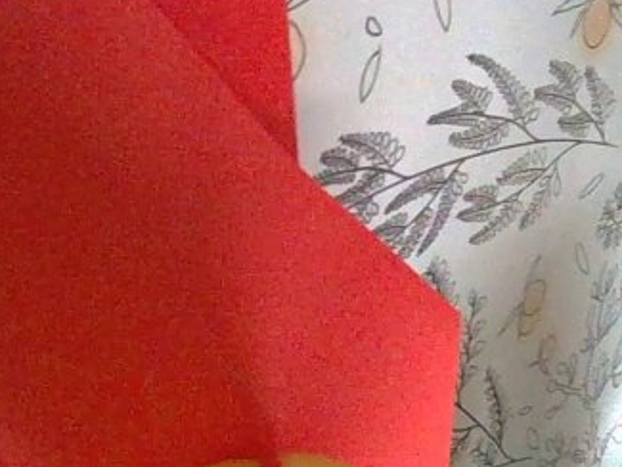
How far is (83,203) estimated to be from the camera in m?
0.074

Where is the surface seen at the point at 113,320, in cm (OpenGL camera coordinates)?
(-2.2, -0.9, -8.0)

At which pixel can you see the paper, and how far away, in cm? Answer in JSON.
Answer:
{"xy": [20, 198], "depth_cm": 7.1}

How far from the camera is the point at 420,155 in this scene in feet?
0.410

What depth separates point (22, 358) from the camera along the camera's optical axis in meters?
0.076

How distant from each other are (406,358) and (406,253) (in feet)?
0.079

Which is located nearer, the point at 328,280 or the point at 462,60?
the point at 328,280

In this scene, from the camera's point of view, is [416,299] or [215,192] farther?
[416,299]

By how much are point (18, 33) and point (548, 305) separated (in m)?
0.143

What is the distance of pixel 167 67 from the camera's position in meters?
0.076

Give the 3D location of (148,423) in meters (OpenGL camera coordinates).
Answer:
(-0.019, -0.022, -0.086)

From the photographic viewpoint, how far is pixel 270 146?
0.086m

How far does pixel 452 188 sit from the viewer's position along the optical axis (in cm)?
13.5

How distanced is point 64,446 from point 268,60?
0.164ft

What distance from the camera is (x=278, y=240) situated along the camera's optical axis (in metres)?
0.090

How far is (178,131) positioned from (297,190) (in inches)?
0.71

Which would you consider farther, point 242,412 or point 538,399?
point 538,399

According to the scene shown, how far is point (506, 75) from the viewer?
0.137 meters
